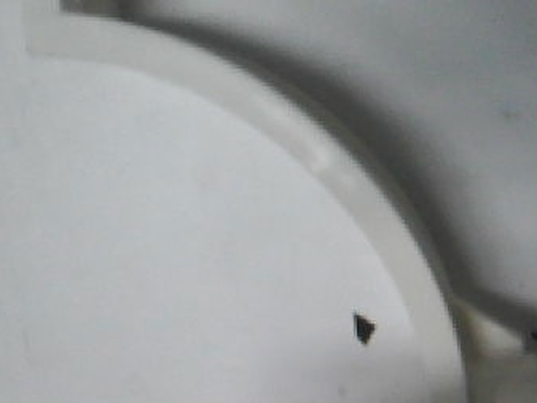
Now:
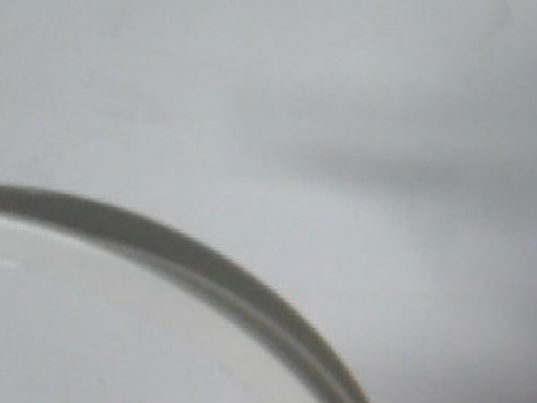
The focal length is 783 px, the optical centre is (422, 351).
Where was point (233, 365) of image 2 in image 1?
moved
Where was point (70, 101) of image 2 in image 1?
out of view
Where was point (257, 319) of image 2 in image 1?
moved
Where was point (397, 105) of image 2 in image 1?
out of view
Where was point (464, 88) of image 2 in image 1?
out of view
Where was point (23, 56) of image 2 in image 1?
out of view
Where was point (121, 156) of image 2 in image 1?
out of view
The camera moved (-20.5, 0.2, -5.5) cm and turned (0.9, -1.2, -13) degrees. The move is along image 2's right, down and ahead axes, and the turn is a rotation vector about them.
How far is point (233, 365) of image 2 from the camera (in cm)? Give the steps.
Match in image 1: it moved, so can't triangulate
Depth ≈ 9.5 cm
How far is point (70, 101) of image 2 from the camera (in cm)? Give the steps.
Match in image 1: out of view, so can't triangulate
Depth ≈ 21.7 cm
